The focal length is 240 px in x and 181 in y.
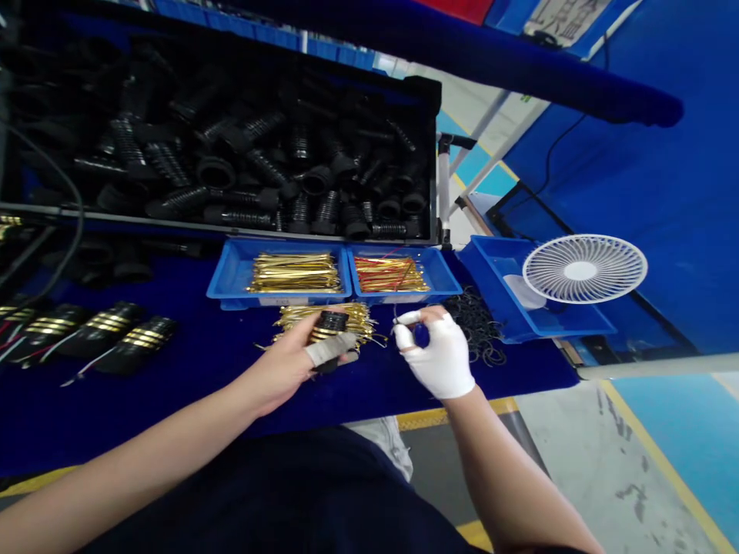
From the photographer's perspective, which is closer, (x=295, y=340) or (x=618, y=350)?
(x=295, y=340)

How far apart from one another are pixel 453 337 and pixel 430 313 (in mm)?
43

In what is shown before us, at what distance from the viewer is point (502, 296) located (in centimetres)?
46.5

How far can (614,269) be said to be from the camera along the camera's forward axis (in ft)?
1.226

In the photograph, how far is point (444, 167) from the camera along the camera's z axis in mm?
659

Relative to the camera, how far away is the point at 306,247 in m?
0.444

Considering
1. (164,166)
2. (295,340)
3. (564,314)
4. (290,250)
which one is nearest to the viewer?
(295,340)

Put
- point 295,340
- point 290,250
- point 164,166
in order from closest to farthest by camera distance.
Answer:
point 295,340
point 164,166
point 290,250

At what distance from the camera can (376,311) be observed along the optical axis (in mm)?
438

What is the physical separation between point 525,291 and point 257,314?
546 millimetres

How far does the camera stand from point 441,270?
487mm

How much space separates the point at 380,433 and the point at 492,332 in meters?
0.303

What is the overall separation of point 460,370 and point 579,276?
294mm

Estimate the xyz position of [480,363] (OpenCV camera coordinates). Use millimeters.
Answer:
(192, 199, 419)

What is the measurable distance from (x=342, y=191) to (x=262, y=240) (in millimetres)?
187

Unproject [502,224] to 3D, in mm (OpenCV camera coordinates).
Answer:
(402, -213, 731)

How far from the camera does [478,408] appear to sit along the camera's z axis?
0.875 ft

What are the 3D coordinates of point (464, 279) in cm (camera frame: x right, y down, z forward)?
(21.3, 0.5, 54.4)

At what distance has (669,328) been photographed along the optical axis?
41.7 cm

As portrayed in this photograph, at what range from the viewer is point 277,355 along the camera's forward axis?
0.796 ft

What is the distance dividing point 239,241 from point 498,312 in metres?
0.513

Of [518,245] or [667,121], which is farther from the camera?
[518,245]
